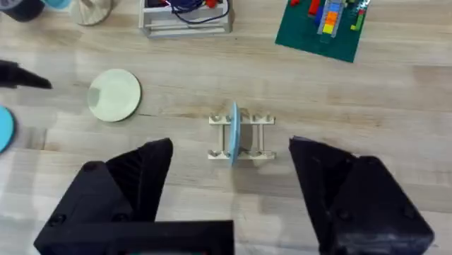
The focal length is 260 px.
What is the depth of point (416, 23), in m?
0.520
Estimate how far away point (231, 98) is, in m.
0.526
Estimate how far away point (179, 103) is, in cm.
53.4
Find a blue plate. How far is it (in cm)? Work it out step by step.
Position in the image: (7, 120)
Edge pixels: (7, 109), (7, 146)
Size in pixels = 146 - 109 = 37 px
Real size: about 8.2 cm
Distance from the camera = focal length * real size / size in pixels = 260 * 8.2 / 37 = 57.6 cm
